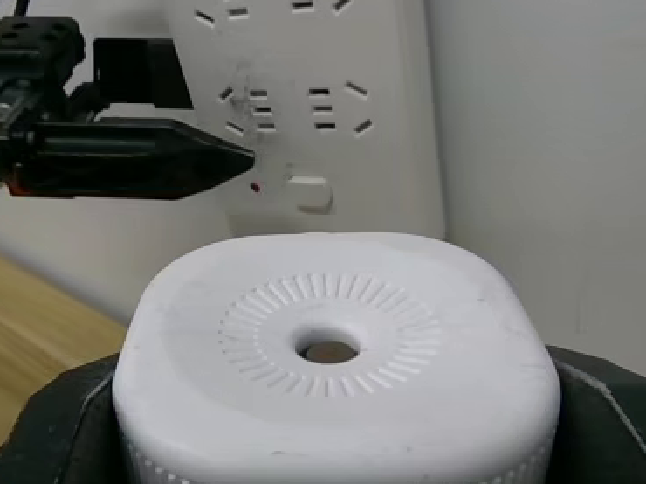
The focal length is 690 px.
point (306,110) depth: 25.6 cm
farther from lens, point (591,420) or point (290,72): Point (290,72)
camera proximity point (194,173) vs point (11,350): Point (194,173)
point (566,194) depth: 25.0 cm
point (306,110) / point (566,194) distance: 9.8 cm
